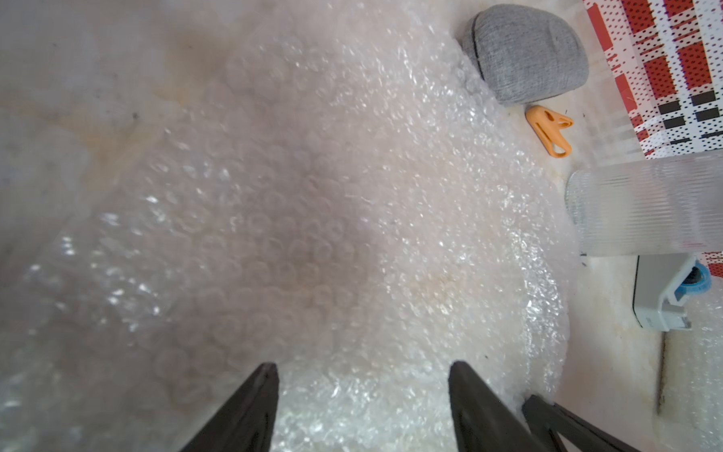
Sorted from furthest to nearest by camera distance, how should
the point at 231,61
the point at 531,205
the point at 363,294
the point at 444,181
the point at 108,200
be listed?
the point at 531,205 → the point at 444,181 → the point at 363,294 → the point at 231,61 → the point at 108,200

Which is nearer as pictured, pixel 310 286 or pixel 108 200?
pixel 108 200

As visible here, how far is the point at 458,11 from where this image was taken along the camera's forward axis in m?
0.20

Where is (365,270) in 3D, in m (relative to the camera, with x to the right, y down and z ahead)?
(0.002, 0.021, 0.139)

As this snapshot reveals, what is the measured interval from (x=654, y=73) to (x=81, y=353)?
0.67 metres

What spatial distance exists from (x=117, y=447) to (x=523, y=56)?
10.35 inches

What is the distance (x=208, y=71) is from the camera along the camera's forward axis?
106 millimetres

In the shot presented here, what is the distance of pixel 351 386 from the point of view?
130mm

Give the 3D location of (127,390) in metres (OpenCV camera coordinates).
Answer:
(-0.075, 0.050, 0.087)

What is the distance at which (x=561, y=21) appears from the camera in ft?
0.71

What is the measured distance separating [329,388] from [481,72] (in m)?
0.19

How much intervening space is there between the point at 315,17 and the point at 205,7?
5.1 centimetres

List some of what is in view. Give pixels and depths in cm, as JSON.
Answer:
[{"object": "vase", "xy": [656, 211], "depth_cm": 23.5}, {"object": "grey oval case", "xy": [523, 54], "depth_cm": 17.5}]

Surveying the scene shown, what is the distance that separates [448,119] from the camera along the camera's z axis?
18.2 cm

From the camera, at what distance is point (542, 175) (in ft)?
0.82

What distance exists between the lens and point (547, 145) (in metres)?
0.26

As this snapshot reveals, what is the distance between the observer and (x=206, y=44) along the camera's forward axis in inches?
4.21

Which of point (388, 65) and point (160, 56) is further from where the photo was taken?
point (388, 65)
